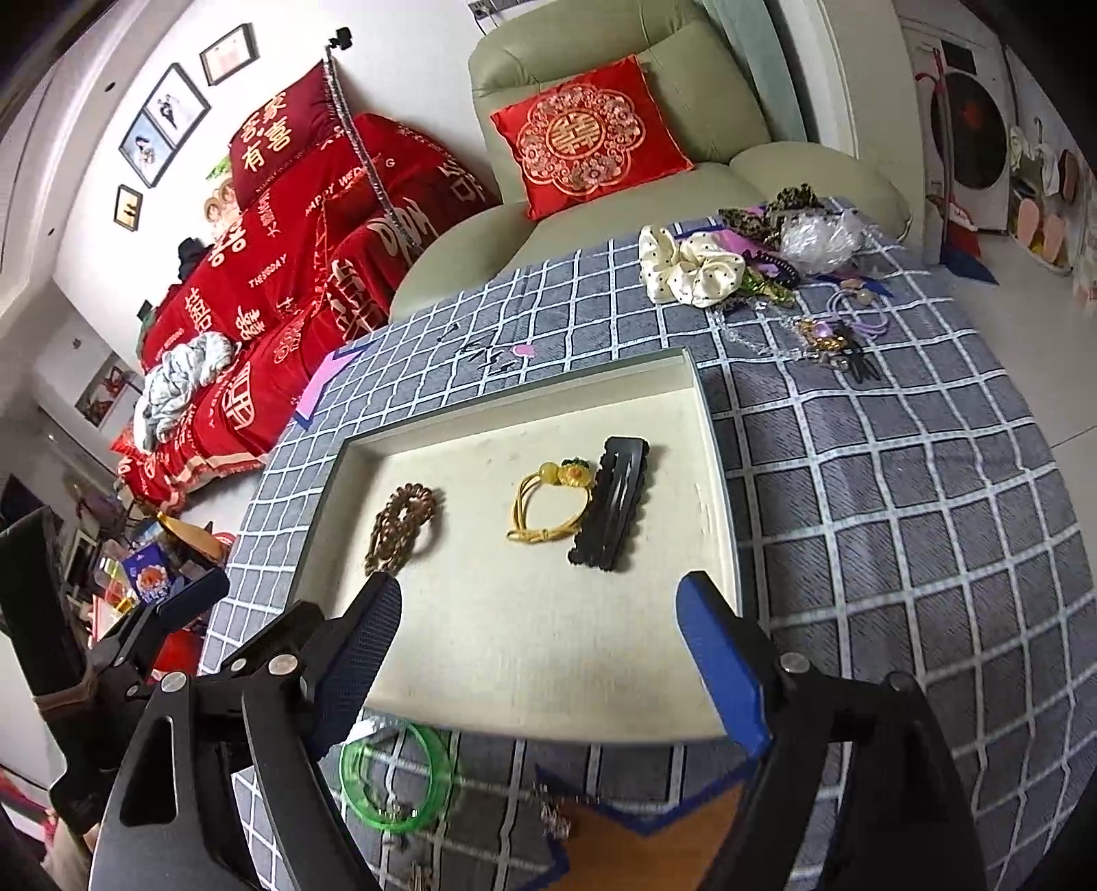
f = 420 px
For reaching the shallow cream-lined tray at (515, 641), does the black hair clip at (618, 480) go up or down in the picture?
down
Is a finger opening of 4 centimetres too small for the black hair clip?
nope
